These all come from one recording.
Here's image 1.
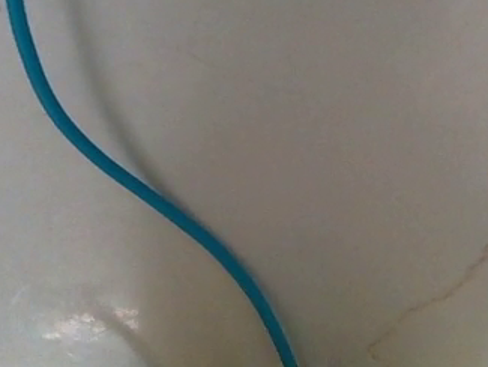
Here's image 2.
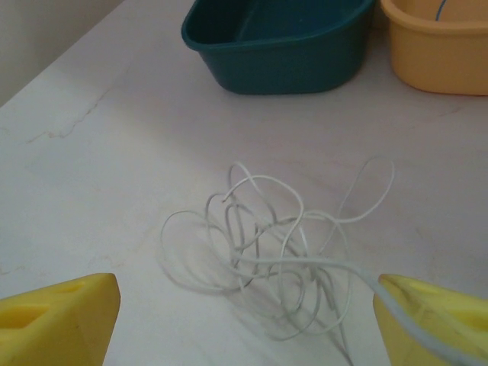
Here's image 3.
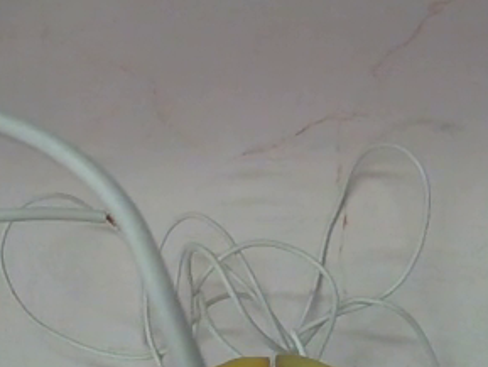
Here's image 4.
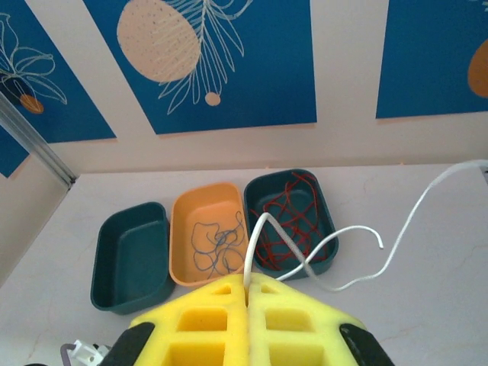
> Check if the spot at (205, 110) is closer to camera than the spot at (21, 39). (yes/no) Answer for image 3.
Yes.
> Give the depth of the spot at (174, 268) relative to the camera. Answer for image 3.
24.5 centimetres.
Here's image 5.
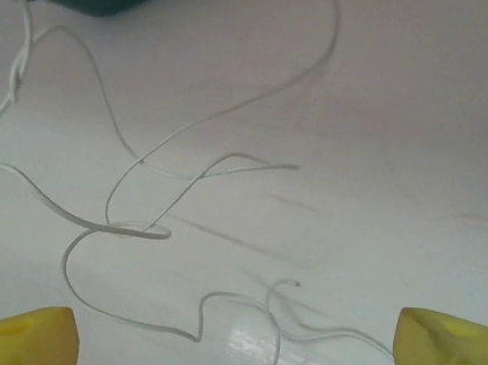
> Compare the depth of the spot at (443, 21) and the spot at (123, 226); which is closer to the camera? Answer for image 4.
The spot at (443, 21).
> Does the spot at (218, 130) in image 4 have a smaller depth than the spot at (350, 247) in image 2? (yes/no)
No.
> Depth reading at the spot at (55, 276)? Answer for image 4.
71.6 centimetres.
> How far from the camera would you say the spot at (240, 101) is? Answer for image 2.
28.9 centimetres.
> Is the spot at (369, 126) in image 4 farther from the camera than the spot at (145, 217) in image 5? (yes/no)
Yes.
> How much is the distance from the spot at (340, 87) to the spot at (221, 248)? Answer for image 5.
10.9 centimetres.
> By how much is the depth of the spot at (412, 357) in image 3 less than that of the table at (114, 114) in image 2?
14.3 centimetres.
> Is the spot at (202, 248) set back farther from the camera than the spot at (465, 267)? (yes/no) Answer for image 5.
Yes.
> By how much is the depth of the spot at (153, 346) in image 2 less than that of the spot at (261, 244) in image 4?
44.1 centimetres.
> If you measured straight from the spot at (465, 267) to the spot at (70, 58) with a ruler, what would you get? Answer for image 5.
29.9 centimetres.
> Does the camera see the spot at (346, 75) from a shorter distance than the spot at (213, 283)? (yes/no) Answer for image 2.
No.
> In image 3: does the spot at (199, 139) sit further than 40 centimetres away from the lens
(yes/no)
No.
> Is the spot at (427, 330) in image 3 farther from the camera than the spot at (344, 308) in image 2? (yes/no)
Yes.
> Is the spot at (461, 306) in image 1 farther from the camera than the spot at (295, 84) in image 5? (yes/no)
No.
